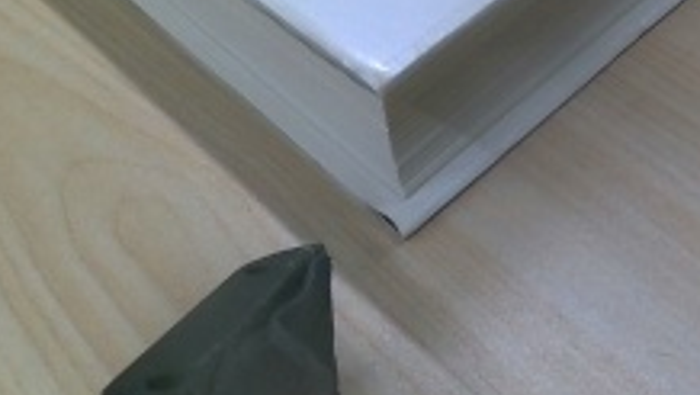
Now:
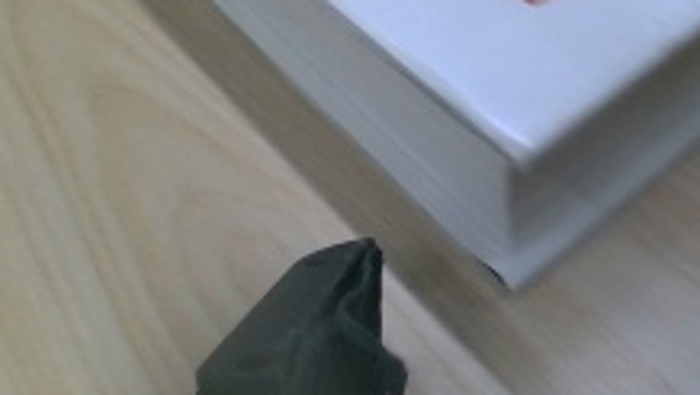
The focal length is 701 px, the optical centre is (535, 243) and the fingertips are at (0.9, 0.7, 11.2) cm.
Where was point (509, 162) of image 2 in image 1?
[375, 96]
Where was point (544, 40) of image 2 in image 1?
out of view
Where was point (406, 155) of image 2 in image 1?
[292, 108]
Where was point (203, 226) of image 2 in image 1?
[89, 192]
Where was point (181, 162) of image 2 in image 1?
[63, 129]
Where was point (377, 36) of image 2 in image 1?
out of view
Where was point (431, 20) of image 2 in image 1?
out of view
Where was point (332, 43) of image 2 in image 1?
out of view
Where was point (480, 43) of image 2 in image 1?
out of view
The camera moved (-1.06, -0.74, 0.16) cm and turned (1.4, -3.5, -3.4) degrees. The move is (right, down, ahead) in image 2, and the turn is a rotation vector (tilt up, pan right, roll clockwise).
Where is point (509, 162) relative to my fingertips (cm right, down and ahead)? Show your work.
Same point in image 1: (375, 96)
Lens distortion: small
Without the rotation = (375, 96) rotated by (-1.4, 3.5, 3.4) degrees = (428, 108)
Shift in x = 428 − 509 = -81 px
Pixels from centre = 428 − 535 = -107 px
Depth = (focal length × move right − pixels from centre × move ahead) / shift = (701 × (-1.06) − (-107) × 0.16) / (-81) = (-743.06 − (-17.12)) / (-81) = -725.94 / (-81) = 9.0 cm
Right of the camera = (x − centre x) × depth / focal length = (509 − 535) × 9.0 / 701 = -0.3 cm
Down from the camera = (y − centre y) × depth / focal length = (162 − 243) × 9.0 / 701 = -1.0 cm
Offset = (right, down, depth) − fingertips = (-0.3, -1.0, 9.0) − (0.9, 0.7, 11.2) = (-1.2, -1.7, -2.2) cm
Between the fingers? no
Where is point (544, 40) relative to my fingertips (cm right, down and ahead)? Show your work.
Same point in image 1: out of view, so can't triangulate
Estimated depth ≈ 9.3 cm
Right of the camera = (x − centre x) × depth / focal length = (544 − 535) × 9.3 / 701 = 0.1 cm
Down from the camera = (y − centre y) × depth / focal length = (40 − 243) × 9.3 / 701 = -2.7 cm
Offset = (right, down, depth) − fingertips = (0.1, -2.7, 9.3) − (0.9, 0.7, 11.2) = (-0.8, -3.4, -1.9) cm
Between the fingers? no
